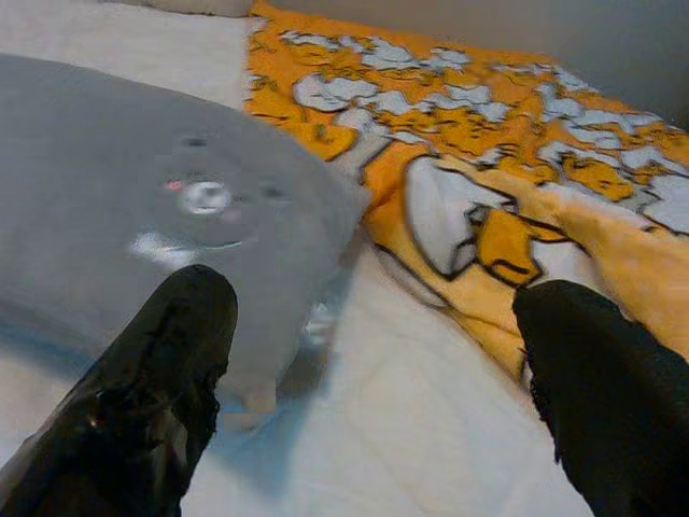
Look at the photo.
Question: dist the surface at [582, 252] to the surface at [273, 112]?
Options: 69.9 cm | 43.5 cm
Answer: 43.5 cm

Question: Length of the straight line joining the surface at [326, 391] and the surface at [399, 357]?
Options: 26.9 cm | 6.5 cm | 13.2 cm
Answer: 6.5 cm

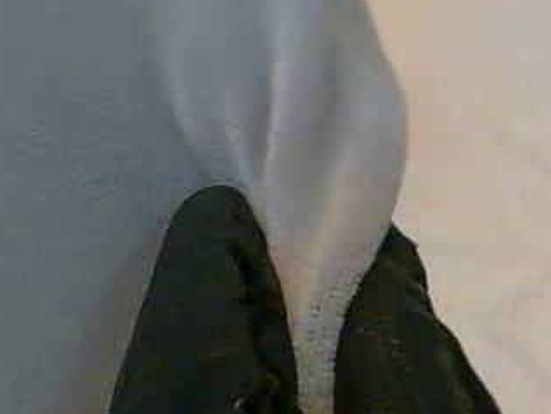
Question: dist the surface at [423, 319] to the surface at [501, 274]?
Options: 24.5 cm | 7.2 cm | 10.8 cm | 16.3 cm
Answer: 24.5 cm

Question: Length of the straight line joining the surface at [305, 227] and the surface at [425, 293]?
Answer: 1.5 cm

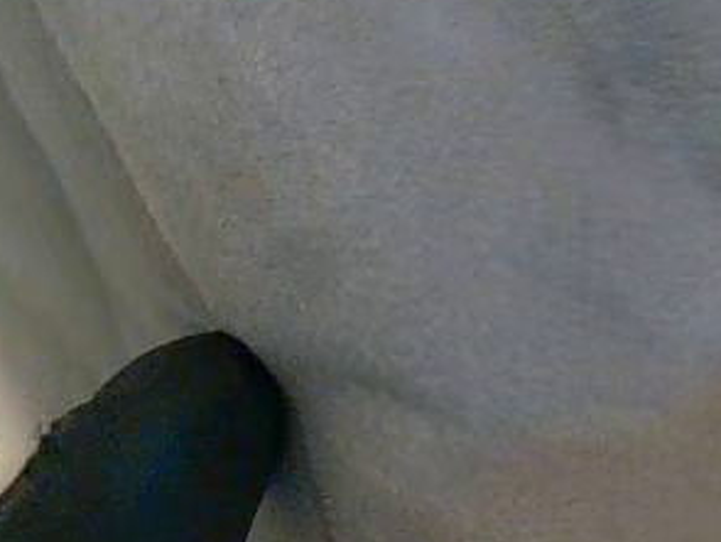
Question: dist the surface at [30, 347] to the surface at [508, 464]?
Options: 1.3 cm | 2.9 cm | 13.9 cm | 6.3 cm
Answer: 6.3 cm

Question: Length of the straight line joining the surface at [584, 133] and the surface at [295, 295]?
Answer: 3.0 cm

